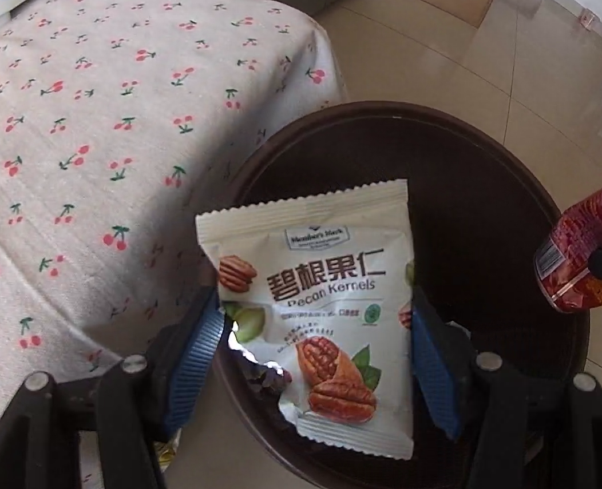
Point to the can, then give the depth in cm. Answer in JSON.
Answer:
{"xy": [575, 249], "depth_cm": 15.2}

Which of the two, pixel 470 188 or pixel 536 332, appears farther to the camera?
pixel 470 188

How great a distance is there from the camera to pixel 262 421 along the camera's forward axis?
140 mm

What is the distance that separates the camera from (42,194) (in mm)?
134

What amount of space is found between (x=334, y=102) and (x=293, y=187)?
9.5cm

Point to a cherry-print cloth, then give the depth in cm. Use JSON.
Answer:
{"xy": [40, 133], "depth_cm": 14.9}

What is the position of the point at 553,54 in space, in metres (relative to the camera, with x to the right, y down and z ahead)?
(1.016, -0.734, 0.984)

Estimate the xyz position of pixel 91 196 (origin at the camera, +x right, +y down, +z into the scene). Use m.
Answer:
(-0.095, -0.019, 0.137)

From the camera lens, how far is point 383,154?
0.850ft

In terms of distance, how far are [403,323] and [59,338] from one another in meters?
0.128

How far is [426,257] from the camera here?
34.4cm

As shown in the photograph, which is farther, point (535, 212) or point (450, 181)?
point (450, 181)

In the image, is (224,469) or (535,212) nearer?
(535,212)

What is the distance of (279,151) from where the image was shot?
20.3 centimetres

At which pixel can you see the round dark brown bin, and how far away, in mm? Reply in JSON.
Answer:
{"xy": [495, 150], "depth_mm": 233}

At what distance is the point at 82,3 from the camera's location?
21.9cm

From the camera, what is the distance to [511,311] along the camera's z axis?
10.52 inches

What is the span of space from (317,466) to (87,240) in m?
0.139

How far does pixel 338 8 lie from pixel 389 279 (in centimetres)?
92.2

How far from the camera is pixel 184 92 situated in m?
0.172
